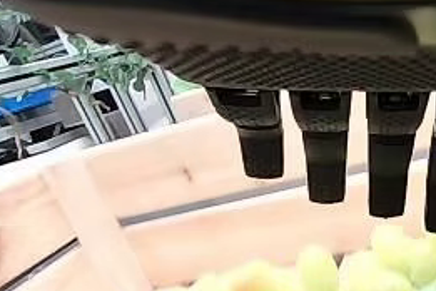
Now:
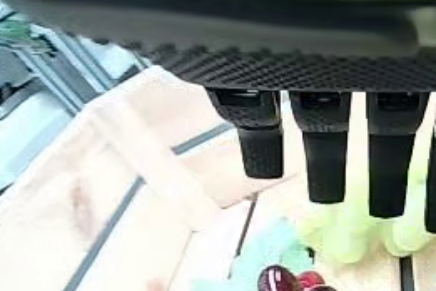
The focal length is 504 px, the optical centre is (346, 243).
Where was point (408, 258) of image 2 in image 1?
out of view
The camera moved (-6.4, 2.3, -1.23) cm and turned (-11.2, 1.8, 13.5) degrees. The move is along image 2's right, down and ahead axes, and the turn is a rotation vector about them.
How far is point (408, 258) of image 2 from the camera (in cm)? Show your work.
In image 1: out of view, so can't triangulate
Estimated depth: about 27.4 cm
